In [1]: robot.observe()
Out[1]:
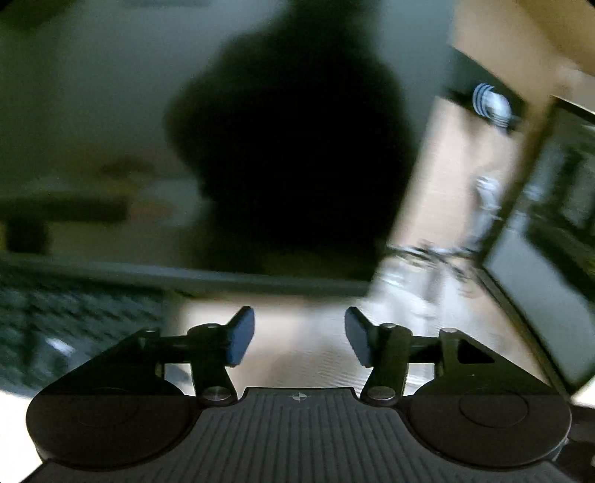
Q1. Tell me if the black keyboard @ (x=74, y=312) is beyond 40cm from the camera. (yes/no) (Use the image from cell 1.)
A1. No

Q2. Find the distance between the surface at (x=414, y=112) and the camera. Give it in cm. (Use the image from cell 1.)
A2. 16.7cm.

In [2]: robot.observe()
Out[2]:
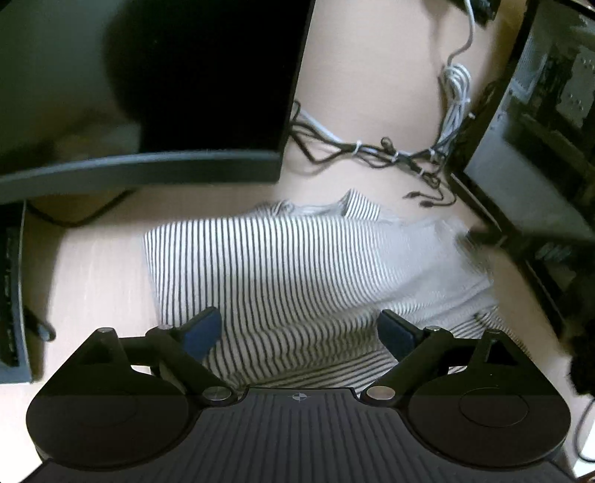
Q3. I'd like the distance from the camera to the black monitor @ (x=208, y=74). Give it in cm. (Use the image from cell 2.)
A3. About 9.7cm from the camera.

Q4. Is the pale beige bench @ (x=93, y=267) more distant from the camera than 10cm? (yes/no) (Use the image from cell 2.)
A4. Yes

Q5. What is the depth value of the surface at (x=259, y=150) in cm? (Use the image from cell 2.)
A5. Roughly 12.9cm from the viewpoint.

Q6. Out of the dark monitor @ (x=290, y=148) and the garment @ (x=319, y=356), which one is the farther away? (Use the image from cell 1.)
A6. The garment.

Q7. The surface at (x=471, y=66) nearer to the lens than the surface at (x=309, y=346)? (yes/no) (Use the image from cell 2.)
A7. No

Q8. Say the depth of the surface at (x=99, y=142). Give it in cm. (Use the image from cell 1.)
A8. Around 14.4cm.

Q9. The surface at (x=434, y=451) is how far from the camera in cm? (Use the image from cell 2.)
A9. Approximately 3.9cm.

